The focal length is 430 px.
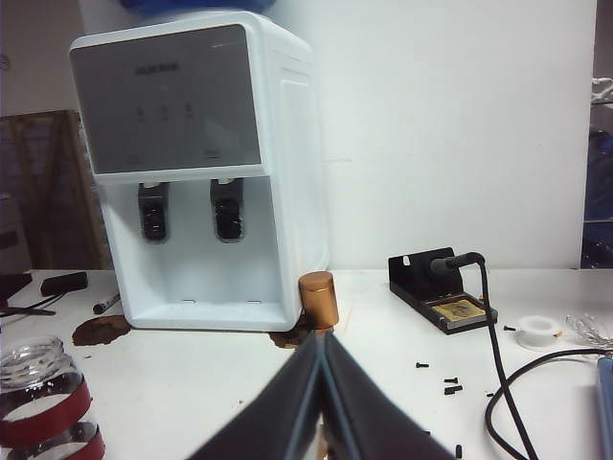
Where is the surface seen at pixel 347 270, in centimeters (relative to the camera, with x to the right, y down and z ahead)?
(6.3, 7.5, 78.1)

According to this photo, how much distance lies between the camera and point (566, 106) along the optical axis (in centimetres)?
66.7

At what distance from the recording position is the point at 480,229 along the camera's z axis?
74.2 centimetres

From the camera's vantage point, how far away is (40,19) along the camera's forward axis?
204.4cm

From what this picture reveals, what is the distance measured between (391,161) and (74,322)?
562 millimetres

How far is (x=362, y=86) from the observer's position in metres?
0.710

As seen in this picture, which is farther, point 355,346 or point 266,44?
point 355,346

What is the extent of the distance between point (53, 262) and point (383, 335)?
2.176 meters

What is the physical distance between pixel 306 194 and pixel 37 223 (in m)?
2.034

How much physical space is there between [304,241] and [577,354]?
1.158ft

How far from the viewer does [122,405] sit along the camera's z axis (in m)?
0.455

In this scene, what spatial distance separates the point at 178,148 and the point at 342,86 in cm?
31.9

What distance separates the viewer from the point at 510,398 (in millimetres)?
402

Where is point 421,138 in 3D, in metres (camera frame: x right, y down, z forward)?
(0.181, -0.149, 0.718)

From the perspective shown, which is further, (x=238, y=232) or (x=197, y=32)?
(x=238, y=232)

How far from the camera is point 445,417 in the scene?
40.9cm

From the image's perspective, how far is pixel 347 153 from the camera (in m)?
0.744

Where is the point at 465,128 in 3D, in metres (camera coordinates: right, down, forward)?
(0.247, -0.161, 0.702)

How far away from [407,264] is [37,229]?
2120 millimetres

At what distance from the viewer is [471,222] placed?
2.435 feet

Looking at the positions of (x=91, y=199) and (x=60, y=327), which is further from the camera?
(x=91, y=199)

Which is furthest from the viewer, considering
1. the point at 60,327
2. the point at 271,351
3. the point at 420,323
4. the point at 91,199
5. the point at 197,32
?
the point at 91,199

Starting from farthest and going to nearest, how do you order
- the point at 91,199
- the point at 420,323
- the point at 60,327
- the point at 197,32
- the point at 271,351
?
the point at 91,199 > the point at 60,327 > the point at 420,323 > the point at 271,351 > the point at 197,32
